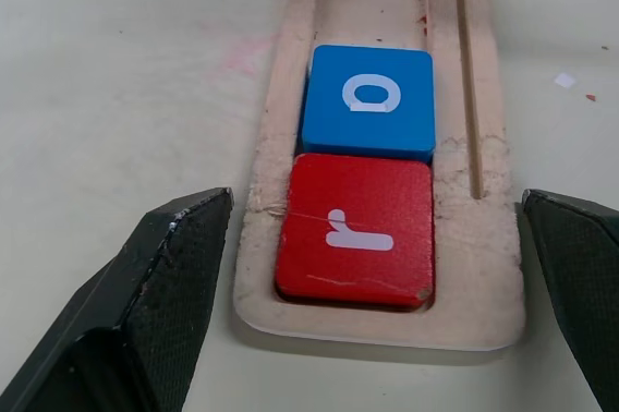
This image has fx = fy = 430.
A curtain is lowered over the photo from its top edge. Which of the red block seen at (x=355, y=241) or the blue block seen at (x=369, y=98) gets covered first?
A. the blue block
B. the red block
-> A
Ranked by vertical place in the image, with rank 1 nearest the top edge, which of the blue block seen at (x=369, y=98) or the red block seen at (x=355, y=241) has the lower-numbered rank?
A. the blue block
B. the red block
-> A
